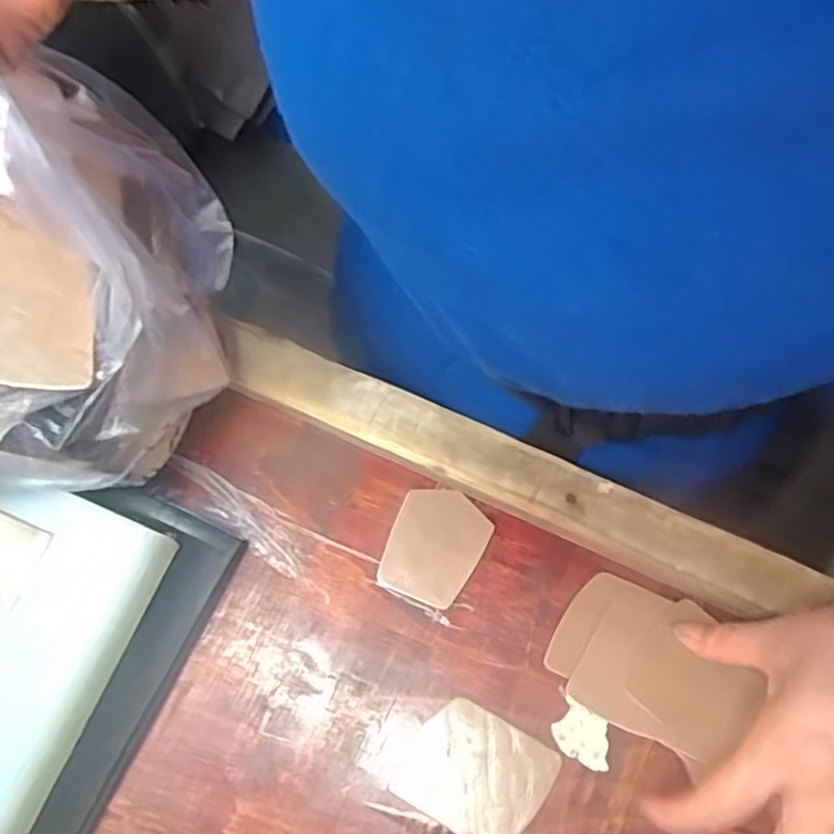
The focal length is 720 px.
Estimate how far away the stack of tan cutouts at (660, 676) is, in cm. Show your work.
Edge pixels: (566, 608), (747, 727)
Real size ~ 10.5 cm
Size in the image = sqrt((747 - 566)**2 + (727 - 608)**2) = 217 px
Distance = focal length * real size / size in the image = 720 * 10.5 / 217 = 34.8 cm
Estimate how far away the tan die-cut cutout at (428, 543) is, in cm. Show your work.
Edge pixels: (460, 491), (409, 602)
Real size ~ 6.4 cm
Size in the image = sqrt((460 - 409)**2 + (602 - 491)**2) = 122 px
Distance = focal length * real size / size in the image = 720 * 6.4 / 122 = 37.8 cm
